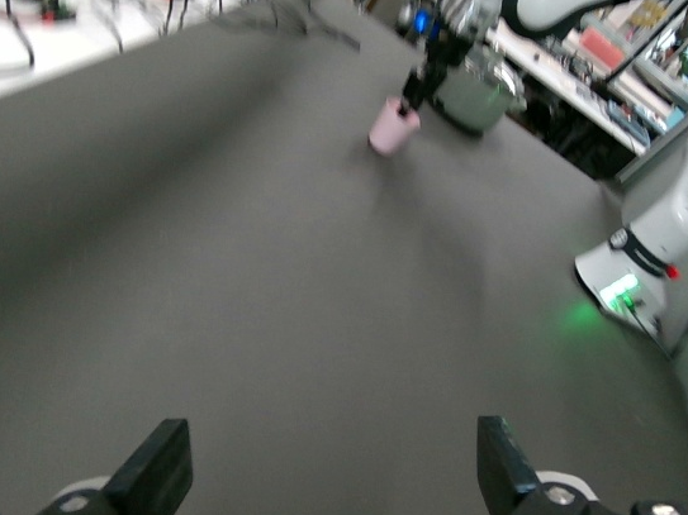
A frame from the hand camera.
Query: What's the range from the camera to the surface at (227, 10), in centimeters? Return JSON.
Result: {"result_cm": 102.7}
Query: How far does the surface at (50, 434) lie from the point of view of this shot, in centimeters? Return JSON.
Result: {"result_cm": 38.8}
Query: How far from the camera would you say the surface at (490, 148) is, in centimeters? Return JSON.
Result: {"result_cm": 129.0}
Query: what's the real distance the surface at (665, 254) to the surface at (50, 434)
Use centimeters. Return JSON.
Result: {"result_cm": 110.6}
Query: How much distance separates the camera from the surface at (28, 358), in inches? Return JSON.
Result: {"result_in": 16.4}
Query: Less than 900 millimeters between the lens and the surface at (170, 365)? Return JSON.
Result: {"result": true}
